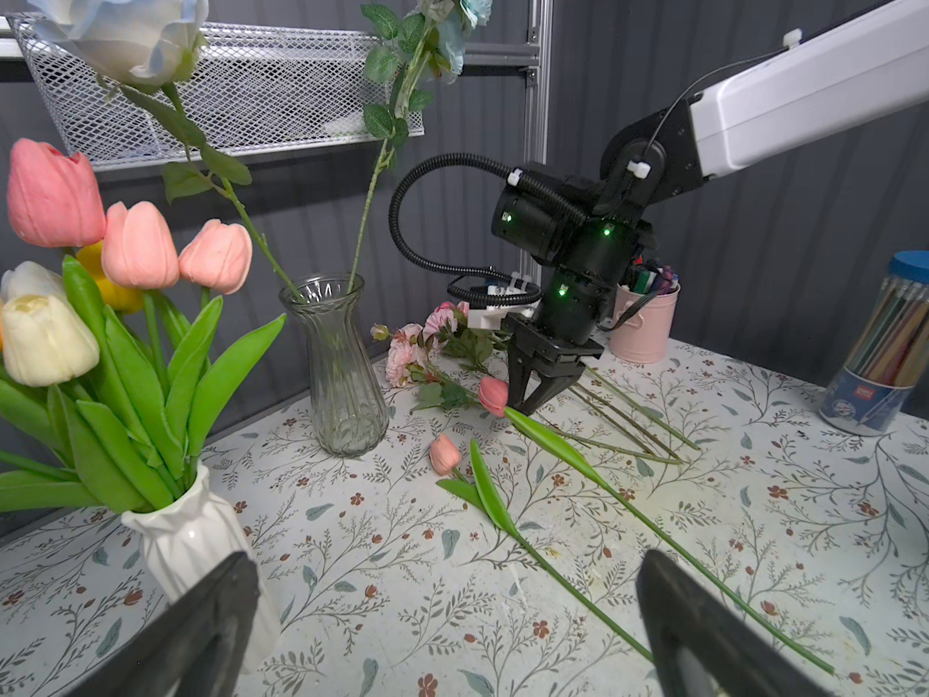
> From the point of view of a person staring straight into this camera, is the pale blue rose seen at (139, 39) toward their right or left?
Right.
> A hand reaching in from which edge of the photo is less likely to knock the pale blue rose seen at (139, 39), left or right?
Right.
